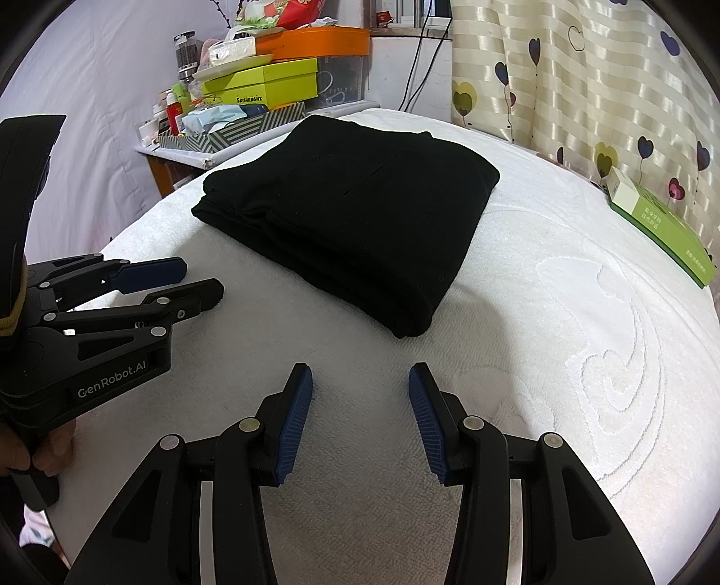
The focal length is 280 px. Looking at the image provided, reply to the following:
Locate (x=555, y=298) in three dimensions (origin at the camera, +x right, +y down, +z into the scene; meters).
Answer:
(0.134, -0.003, 0.154)

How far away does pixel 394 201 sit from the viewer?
167 mm

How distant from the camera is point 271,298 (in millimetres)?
154

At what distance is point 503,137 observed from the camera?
0.40 m

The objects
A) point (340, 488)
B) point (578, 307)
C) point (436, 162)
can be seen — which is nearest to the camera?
point (340, 488)

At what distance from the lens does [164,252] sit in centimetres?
18.8

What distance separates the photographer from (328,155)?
21.3 cm

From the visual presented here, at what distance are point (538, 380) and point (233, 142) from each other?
0.51 meters

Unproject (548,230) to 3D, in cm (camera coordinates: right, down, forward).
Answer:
(17.4, -6.5, 20.3)

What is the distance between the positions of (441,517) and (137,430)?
0.497ft

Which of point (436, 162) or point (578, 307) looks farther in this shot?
point (436, 162)

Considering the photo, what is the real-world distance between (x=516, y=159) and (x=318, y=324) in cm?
37.2

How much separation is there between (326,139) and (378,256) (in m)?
0.17

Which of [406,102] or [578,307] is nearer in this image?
[578,307]

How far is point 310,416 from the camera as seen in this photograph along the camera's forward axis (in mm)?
113

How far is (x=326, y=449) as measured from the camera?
0.10 metres

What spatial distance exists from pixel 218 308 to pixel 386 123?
0.40m

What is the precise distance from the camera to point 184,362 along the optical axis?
12.7 centimetres

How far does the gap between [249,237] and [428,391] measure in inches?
5.80

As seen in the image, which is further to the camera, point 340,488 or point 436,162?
point 436,162

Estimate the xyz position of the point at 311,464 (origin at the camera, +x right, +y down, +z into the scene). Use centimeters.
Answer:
(-1.9, 6.7, 9.9)

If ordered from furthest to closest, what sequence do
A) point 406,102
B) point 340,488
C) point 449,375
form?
point 406,102 → point 449,375 → point 340,488

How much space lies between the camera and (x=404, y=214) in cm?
15.7
